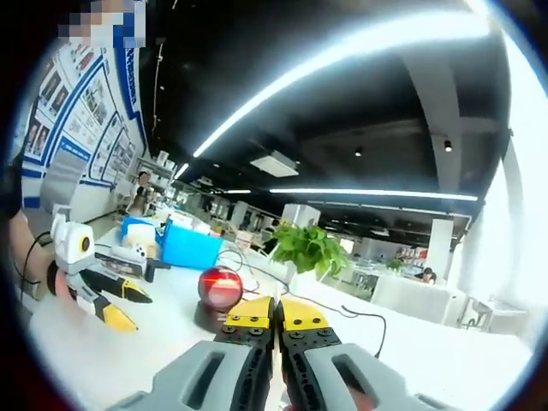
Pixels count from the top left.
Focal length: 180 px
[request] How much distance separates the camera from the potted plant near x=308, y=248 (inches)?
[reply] 29.3
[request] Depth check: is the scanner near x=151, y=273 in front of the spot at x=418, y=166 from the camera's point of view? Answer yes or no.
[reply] yes
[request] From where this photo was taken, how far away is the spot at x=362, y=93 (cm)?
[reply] 178.7
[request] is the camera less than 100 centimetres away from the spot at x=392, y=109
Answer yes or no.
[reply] no
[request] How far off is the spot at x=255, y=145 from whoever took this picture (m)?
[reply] 3.869
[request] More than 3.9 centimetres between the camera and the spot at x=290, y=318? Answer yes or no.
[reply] yes
